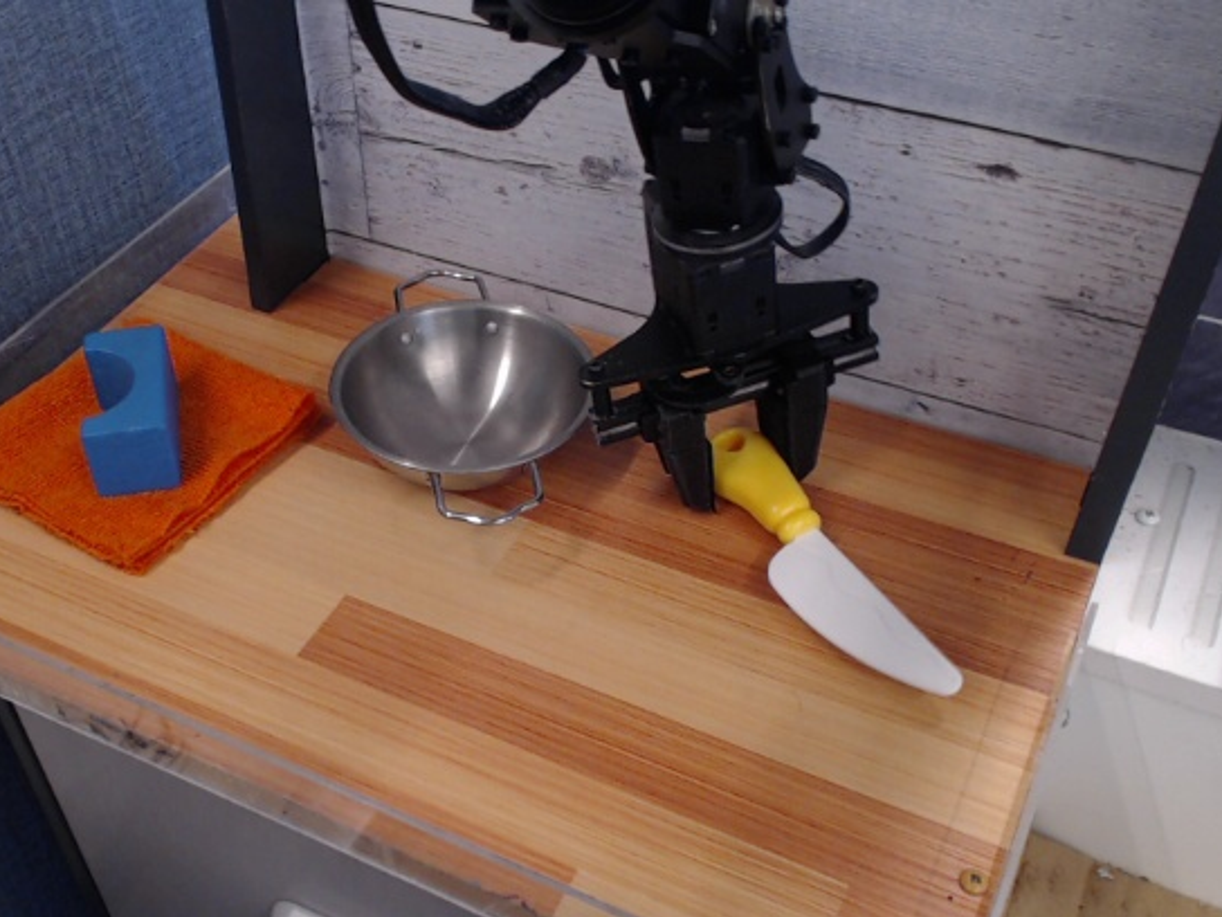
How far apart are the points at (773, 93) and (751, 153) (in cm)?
2.1
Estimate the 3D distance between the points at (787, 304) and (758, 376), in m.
0.03
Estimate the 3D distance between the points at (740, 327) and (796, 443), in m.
0.06
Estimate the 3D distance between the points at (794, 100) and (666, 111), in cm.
3.7
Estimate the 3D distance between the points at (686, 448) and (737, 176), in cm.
10.0
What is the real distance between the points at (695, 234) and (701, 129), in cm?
3.4
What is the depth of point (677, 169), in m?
0.40
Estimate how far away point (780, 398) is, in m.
0.48
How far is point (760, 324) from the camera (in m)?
0.44
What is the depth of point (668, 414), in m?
0.45
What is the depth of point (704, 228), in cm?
41.5
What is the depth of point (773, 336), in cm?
44.6
